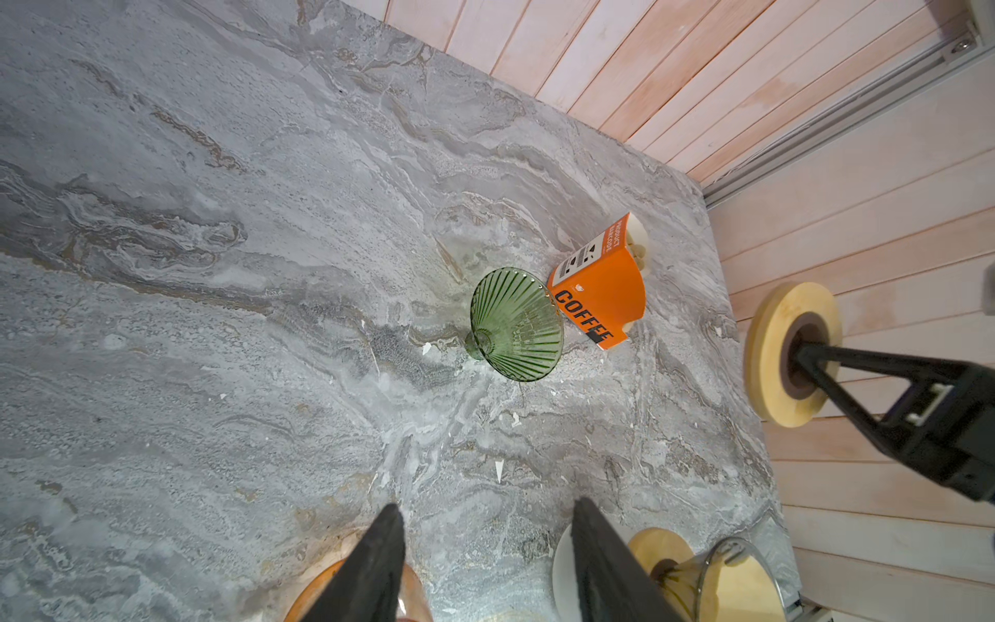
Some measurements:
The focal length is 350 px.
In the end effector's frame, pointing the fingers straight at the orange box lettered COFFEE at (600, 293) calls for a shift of 13.1 centimetres right and 6.4 centimetres down.
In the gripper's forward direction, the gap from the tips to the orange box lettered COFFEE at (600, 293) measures 30.1 centimetres.
